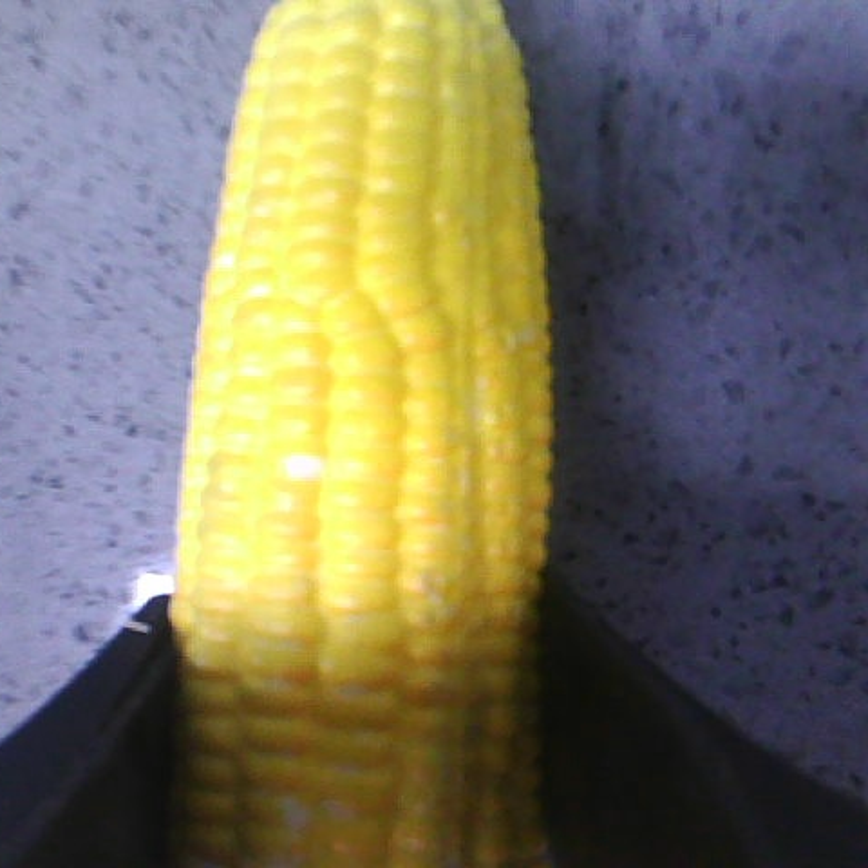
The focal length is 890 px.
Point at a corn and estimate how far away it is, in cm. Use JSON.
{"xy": [367, 480], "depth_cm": 9.2}
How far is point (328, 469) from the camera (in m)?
0.093
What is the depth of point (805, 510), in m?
0.132
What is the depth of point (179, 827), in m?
0.066
